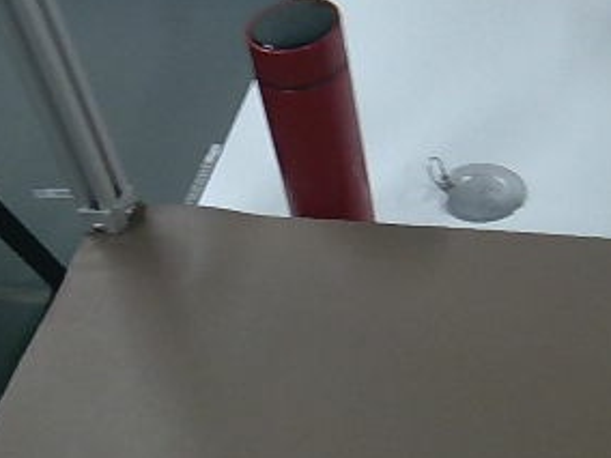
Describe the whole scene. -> A brown sheet or panel fills the lower part of the view, with a white tabletop beyond it. A dark-topped red cylinder and a clear round piece with a hook are on the white surface. A metal pole and a dark grey floor are on the left.
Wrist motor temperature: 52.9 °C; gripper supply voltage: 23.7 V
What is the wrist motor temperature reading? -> 52.9 °C
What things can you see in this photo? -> There is a red cylinder with a dark top, a clear round disc with a small hook, a large brown sheet or panel, a white tabletop and a metal pole.
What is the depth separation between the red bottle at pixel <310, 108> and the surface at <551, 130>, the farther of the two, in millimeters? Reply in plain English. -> It's 141 millimeters farther away.
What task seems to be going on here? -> Unclear; no task is plainly underway.
